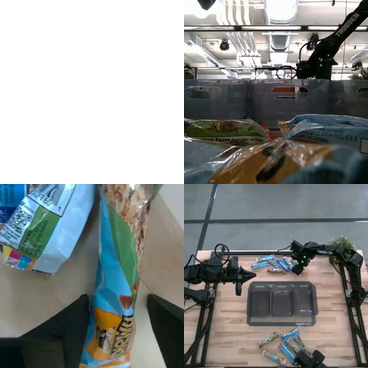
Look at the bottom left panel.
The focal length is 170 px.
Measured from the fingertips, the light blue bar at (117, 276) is 37mm away.
